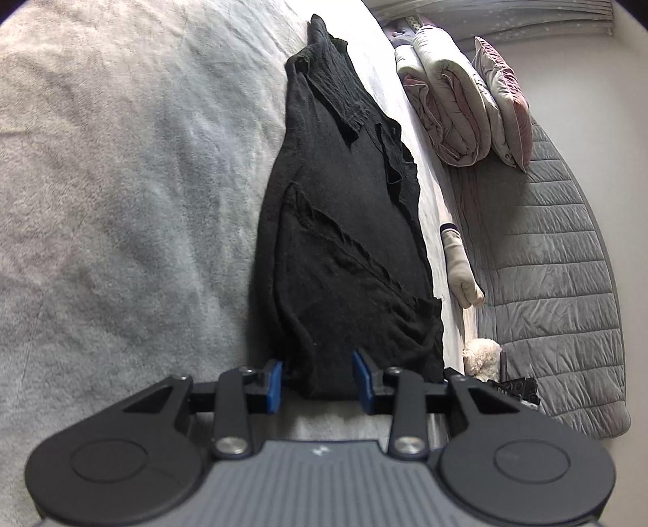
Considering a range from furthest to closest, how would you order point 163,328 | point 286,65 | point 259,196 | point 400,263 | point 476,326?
point 476,326 → point 400,263 → point 286,65 → point 259,196 → point 163,328

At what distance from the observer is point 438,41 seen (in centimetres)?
86.3

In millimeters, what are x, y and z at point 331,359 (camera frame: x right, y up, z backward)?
(7, -47, -187)

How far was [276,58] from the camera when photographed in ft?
0.674

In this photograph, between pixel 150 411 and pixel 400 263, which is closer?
pixel 150 411

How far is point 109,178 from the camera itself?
0.283 feet

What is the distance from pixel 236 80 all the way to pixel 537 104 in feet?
6.520

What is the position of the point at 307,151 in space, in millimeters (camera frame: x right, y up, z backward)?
(-9, 96, -203)

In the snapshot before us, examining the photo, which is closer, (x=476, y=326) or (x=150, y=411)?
(x=150, y=411)

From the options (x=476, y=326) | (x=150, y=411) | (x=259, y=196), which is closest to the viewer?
(x=150, y=411)

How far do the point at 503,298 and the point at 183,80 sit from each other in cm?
110.9

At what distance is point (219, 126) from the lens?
0.140m

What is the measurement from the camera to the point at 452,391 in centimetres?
8.5

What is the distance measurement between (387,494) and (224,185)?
0.461 feet

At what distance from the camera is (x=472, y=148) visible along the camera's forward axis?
1056 mm

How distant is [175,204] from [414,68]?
1.136 meters

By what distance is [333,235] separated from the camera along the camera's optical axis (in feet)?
0.710

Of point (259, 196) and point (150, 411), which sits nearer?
point (150, 411)

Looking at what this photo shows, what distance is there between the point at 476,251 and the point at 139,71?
3.849 ft

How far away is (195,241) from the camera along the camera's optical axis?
0.122 metres

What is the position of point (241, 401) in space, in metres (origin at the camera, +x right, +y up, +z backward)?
(-0.022, -0.033, -0.080)

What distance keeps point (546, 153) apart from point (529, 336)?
95.7 cm

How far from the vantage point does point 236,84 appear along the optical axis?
0.155 m
